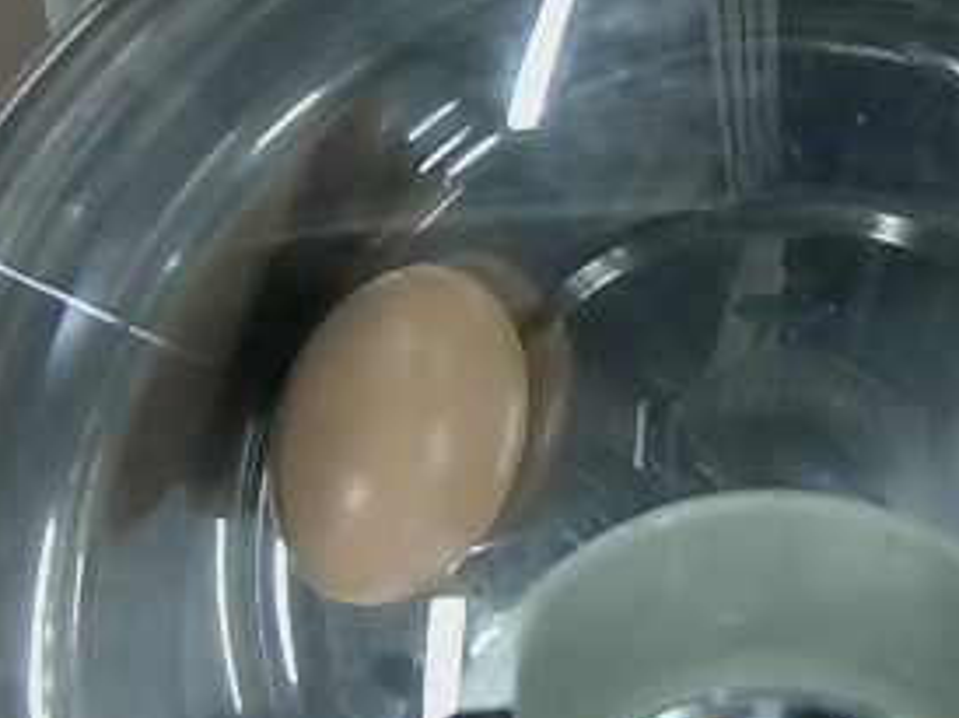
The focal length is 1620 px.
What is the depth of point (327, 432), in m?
0.265
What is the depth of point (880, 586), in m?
0.159
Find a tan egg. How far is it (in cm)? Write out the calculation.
Location: (404, 404)
Edge pixels: (370, 605), (427, 266)
Size in the image = √((427 − 370)² + (605 − 266)²) = 344 px
Physical size ≈ 5.7 cm
Distance from the camera = focal length × physical size ÷ size in the image = 1620 × 5.7 ÷ 344 = 26.8 cm
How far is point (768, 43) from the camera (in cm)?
24.5
